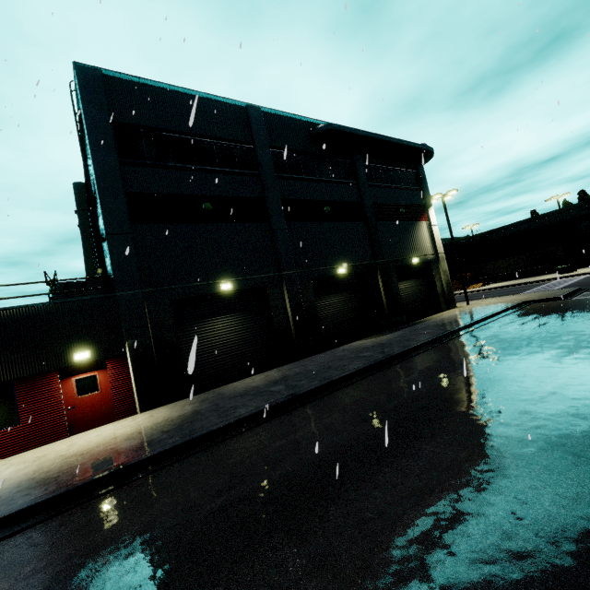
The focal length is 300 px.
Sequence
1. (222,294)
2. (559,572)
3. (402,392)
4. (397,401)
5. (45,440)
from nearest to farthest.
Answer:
1. (559,572)
2. (397,401)
3. (402,392)
4. (45,440)
5. (222,294)

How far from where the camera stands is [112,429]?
10414 mm

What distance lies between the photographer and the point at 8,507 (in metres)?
6.17

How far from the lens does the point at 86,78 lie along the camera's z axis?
12.6 m

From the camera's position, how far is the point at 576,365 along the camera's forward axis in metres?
7.99

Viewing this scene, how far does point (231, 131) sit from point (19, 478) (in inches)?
660

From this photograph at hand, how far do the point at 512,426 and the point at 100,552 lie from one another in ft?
24.4

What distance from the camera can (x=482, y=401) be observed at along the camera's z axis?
7.02 m

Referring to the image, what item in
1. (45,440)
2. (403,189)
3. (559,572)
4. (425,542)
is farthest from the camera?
(403,189)

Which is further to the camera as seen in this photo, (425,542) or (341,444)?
(341,444)

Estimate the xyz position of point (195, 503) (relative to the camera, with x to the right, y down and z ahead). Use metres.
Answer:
(-1.80, 3.79, 5.35)

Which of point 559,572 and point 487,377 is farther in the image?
point 487,377

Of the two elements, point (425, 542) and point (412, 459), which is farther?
point (412, 459)

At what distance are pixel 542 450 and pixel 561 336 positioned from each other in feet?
28.2

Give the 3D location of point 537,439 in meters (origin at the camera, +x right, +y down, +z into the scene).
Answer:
(4.21, 2.50, 5.11)

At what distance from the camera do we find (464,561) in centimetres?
322

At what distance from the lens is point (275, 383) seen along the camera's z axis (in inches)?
478

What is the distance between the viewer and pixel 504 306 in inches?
793

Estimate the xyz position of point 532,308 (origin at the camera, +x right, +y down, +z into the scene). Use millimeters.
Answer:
(14987, 844, 18625)

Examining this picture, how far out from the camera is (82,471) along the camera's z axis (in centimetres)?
723

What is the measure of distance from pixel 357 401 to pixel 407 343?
6897mm

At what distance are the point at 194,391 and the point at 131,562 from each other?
378 inches

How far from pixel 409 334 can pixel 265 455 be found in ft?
42.2
